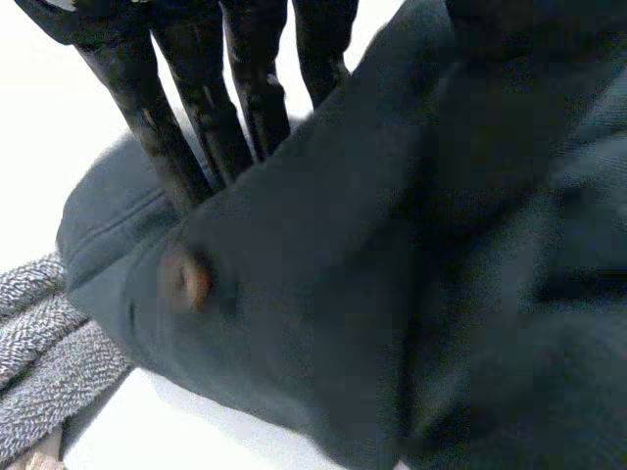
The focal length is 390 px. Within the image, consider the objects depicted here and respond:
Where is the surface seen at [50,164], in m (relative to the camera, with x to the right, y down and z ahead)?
(-0.305, -0.085, 0.440)

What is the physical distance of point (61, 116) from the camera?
0.444m

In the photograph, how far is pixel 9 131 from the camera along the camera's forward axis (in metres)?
0.415

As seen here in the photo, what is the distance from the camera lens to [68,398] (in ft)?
0.584

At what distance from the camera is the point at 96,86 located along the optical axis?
1.525ft

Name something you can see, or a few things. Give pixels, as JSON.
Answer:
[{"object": "button", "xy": [184, 279]}]

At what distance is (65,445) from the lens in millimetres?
178

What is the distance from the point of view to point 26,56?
420 mm

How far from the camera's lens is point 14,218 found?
42.3cm

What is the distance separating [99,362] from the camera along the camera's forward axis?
19.2cm
